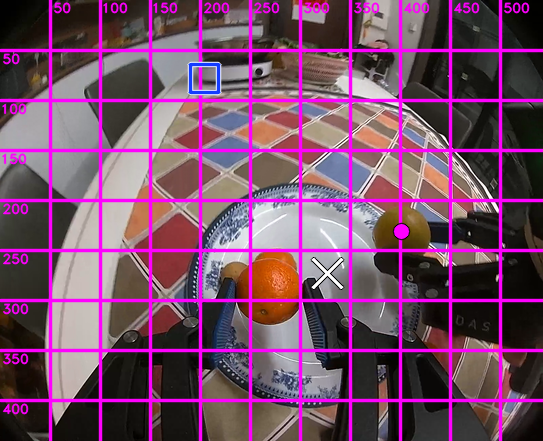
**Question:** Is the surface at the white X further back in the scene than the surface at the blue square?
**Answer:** No.

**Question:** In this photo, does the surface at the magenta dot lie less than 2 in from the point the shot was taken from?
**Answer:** No.

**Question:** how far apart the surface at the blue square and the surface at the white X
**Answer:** 24.8 in.

